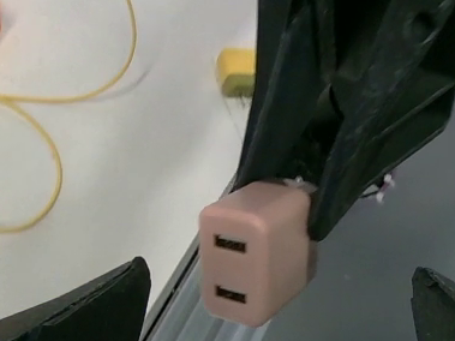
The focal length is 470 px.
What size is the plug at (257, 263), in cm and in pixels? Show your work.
Real span ≈ 4.9 cm
Opposite edges: (257, 183), (257, 325)
Apparent span = 325 - 183 = 142 px
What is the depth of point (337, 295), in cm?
49.0
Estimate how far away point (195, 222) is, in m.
0.438
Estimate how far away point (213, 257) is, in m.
0.154
